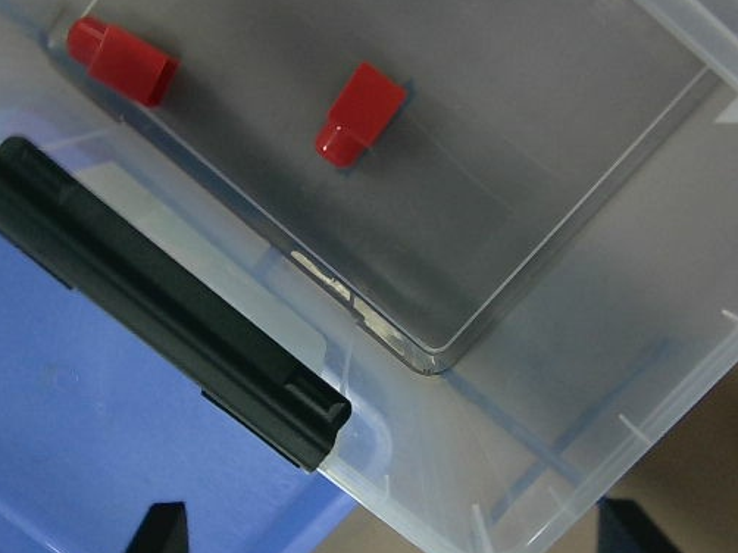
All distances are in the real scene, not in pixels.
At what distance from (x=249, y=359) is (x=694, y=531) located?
1.260 feet

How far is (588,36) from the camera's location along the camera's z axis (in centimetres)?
41.6

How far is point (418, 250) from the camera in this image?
0.442 m

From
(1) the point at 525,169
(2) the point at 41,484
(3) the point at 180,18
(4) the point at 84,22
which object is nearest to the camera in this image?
(4) the point at 84,22

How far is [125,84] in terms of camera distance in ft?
1.236

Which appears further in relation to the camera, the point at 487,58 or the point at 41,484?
the point at 41,484

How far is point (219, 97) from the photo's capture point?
41.4 cm

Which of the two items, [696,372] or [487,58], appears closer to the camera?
[696,372]

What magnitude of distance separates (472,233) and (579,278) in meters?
0.077

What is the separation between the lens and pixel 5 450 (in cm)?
46.0

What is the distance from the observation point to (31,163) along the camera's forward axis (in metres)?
0.261

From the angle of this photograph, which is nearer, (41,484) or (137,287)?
(137,287)

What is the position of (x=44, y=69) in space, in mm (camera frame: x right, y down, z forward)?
(-191, -122, 392)

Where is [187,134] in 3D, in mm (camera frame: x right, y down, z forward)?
(-113, -88, 418)

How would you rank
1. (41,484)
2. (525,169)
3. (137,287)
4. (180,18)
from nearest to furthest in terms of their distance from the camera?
(137,287) < (180,18) < (525,169) < (41,484)

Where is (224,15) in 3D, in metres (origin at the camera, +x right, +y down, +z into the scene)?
(-0.087, -0.157, 0.404)

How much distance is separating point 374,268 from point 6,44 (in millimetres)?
252

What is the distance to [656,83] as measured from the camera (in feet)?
1.389

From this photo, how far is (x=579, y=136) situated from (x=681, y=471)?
0.805 ft

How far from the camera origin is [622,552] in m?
0.135

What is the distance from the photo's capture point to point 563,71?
1.379ft

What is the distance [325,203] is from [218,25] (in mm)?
126

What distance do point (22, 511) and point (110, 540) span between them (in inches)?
2.54
